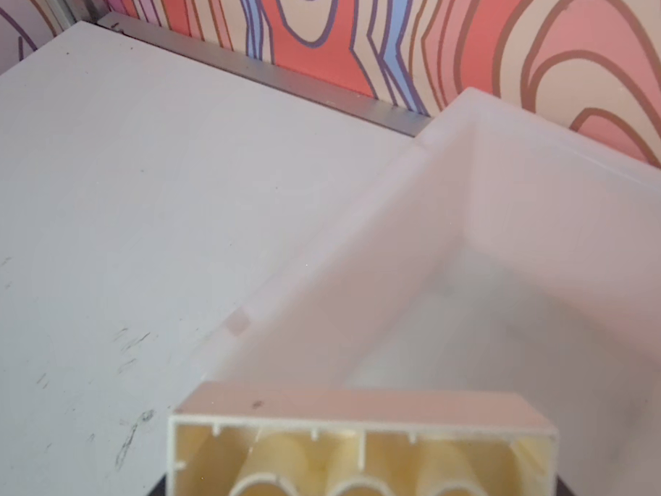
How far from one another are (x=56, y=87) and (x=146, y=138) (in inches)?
4.51

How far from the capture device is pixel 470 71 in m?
0.289

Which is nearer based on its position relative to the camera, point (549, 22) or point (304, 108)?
point (549, 22)

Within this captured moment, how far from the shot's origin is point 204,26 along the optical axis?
0.412 metres

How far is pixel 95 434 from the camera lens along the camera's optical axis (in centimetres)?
22.2

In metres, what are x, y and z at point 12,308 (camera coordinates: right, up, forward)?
(-0.169, -0.029, 0.269)

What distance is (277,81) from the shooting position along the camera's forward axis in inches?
14.69

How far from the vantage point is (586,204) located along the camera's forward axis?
0.567ft

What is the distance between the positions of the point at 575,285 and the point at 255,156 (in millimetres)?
197

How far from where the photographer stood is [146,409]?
0.225 m

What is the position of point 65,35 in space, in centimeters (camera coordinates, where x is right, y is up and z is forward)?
(-23.2, 17.5, 42.9)

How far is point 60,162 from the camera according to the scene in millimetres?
333

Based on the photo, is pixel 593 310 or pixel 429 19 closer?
pixel 593 310

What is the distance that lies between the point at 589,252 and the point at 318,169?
0.160 meters

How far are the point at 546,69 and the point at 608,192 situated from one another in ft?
0.408

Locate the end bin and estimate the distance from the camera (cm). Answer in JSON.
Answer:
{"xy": [507, 164], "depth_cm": 19.0}

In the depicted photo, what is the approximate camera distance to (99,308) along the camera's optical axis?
260mm

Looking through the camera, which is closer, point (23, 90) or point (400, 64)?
point (400, 64)
